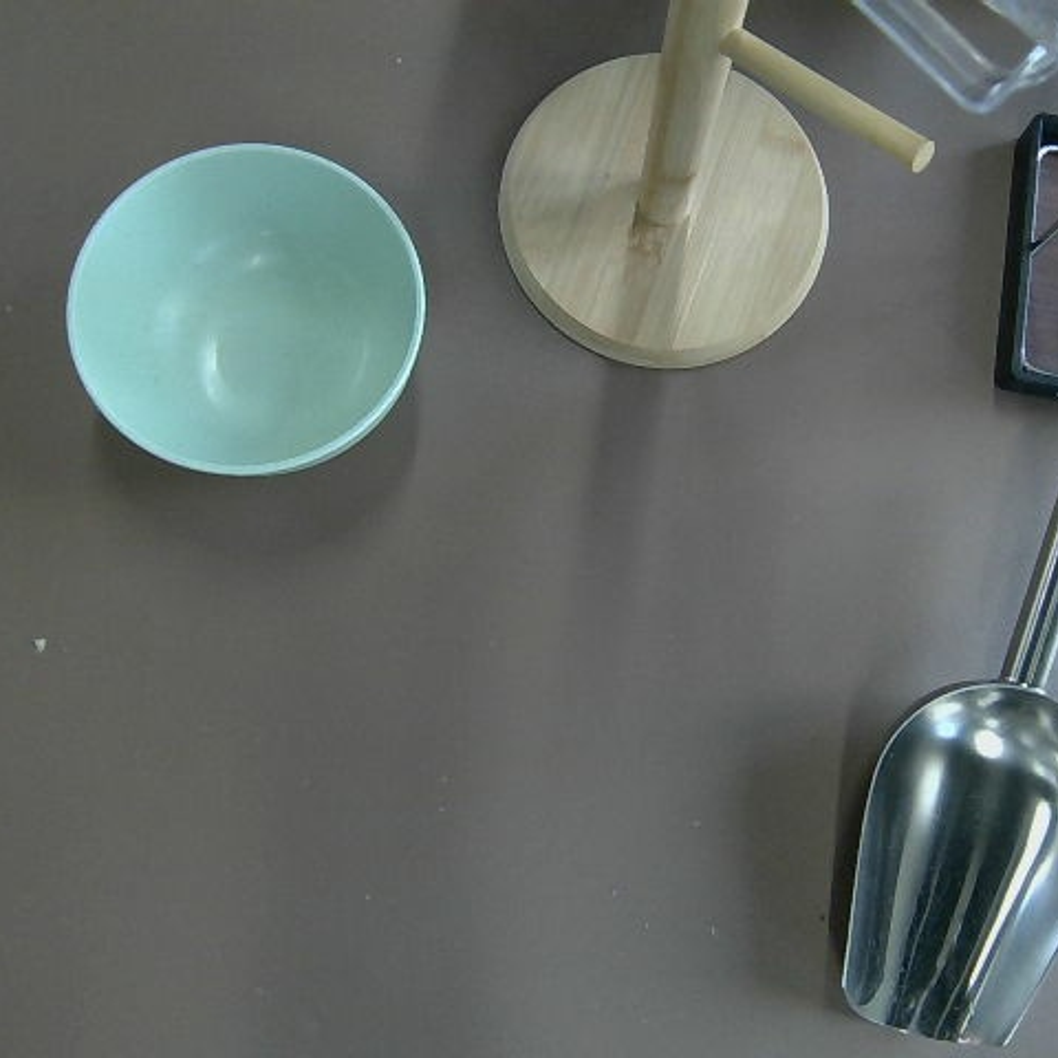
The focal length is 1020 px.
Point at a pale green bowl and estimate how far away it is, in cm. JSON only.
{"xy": [245, 307], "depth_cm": 43.8}
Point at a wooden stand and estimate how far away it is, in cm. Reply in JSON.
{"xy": [664, 210], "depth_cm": 44.3}
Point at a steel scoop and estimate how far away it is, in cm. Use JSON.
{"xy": [988, 849], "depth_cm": 41.2}
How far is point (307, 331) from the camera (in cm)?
44.1
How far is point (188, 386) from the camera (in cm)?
42.5
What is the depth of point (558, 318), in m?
0.45
